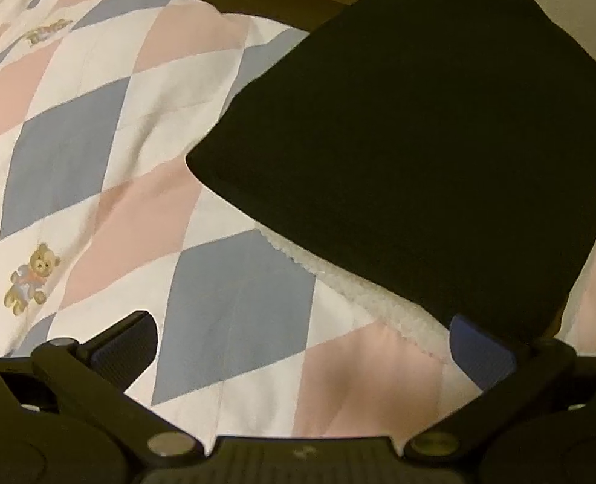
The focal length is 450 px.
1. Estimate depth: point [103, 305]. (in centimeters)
38.9 centimeters
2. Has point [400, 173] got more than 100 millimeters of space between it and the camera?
yes
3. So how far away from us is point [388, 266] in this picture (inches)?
9.0 inches
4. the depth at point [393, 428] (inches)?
12.6 inches
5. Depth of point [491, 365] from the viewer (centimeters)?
11.4 centimeters
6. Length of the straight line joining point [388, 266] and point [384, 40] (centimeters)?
15.9 centimeters
